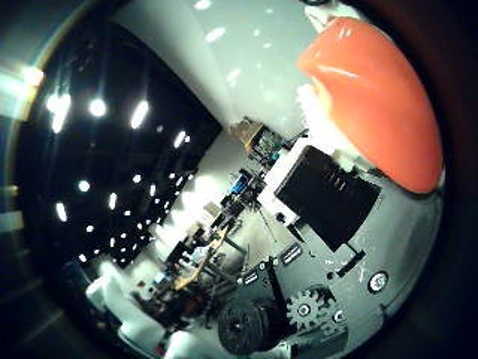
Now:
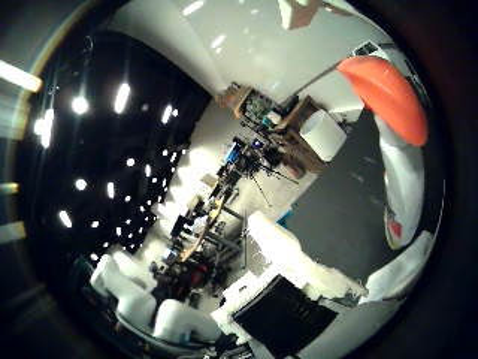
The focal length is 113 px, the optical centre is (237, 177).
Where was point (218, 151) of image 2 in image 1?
[224, 181]
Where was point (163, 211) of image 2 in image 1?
[161, 233]
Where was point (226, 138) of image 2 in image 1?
[233, 170]
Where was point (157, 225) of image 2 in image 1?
[152, 245]
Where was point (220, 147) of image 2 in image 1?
[227, 178]
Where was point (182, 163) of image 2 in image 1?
[187, 189]
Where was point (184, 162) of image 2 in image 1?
[189, 187]
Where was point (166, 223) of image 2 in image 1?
[162, 246]
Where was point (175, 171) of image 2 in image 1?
[179, 195]
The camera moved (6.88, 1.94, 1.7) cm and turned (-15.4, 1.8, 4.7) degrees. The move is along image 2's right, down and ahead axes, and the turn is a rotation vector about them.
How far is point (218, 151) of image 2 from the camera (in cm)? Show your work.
Same point in image 1: (224, 181)
Lens distortion: small
Corrected for the turn = (224, 181) rotated by (15.4, -1.8, -4.7) degrees = (219, 151)
Parallax in x = 219 - 218 = 1 px, too small to triangulate
Estimated depth ≈ 583.0 cm
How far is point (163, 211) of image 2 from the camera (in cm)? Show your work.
Same point in image 1: (161, 233)
Lens distortion: too large to triangulate
Estimated depth ≈ 667.4 cm
